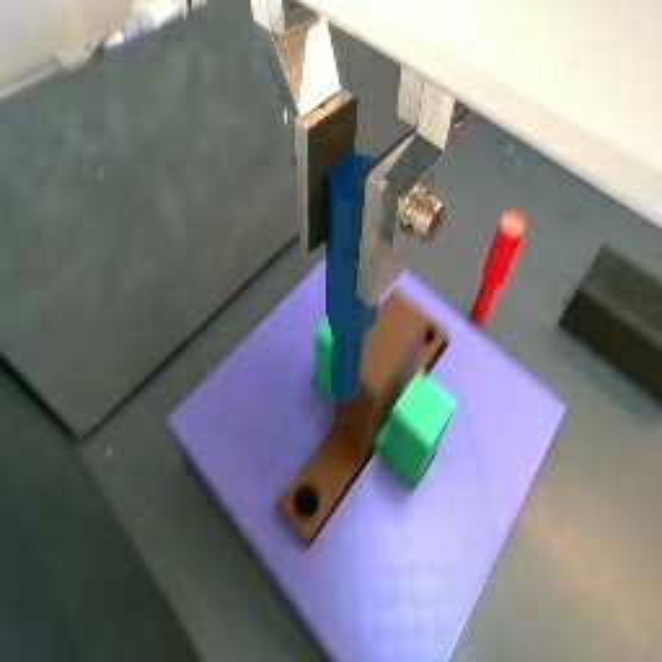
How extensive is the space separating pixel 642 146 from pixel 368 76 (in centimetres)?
53.5

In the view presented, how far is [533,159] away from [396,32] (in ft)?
1.97

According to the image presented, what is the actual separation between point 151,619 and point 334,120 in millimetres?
269

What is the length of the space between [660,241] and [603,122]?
23.31 inches

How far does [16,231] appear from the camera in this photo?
1.076 ft

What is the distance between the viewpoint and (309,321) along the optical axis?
364 mm

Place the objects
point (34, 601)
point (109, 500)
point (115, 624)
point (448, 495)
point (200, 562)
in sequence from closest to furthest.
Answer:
point (34, 601)
point (115, 624)
point (448, 495)
point (200, 562)
point (109, 500)

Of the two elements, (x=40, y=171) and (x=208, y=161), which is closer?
(x=40, y=171)

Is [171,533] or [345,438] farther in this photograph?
[171,533]

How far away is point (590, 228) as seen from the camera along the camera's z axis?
0.52 metres

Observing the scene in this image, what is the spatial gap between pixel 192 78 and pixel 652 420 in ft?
1.71

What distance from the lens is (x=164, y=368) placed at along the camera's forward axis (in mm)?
402

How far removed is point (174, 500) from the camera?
34.1 centimetres

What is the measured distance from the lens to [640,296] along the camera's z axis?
1.421 ft

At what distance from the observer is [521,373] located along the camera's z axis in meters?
0.34

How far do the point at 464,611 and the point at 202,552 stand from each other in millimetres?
198

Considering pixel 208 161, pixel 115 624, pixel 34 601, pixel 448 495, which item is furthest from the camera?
pixel 208 161

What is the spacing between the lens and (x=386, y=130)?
22.04 inches

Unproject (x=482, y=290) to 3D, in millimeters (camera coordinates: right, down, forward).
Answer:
(162, -33, 410)

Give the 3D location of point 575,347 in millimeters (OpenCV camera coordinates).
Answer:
(268, 11, 427)

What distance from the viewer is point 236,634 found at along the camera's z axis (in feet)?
0.97

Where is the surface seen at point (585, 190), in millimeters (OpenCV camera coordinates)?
(361, -148, 551)

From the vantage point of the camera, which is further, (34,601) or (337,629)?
(337,629)
